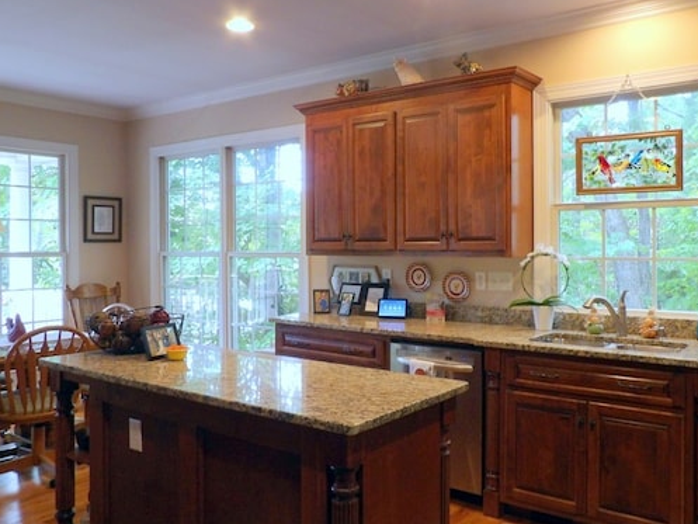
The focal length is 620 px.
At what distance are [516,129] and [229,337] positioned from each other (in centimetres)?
309

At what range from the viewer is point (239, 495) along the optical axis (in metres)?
2.08

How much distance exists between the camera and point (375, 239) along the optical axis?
156 inches

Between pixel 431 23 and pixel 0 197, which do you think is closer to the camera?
pixel 431 23

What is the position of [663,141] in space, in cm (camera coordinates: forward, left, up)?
(320, -167, 64)

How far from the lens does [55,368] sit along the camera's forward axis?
2.65 m

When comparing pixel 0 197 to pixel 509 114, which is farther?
pixel 0 197

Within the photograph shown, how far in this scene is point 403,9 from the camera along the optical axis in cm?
338

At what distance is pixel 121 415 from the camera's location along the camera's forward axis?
2.46m

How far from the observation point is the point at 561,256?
3.52 m

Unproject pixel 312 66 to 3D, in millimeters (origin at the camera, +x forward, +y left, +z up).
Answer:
(4562, 266, 1439)

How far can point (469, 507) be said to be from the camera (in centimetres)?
331

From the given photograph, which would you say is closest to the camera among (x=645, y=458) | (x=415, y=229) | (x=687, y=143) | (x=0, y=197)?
(x=645, y=458)

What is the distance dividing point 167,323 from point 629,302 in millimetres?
2464

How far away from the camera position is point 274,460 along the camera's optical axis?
77.5 inches

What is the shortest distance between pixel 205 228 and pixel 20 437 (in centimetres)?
216

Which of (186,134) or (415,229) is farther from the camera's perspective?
(186,134)

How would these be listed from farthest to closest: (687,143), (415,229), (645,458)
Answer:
(415,229) → (687,143) → (645,458)

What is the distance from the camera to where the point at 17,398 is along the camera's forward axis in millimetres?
3775

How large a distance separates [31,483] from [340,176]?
104 inches

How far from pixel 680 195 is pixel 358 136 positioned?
1.94 m

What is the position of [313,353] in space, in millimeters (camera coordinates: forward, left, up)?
(3931, 219, -575)

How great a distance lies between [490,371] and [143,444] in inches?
67.0
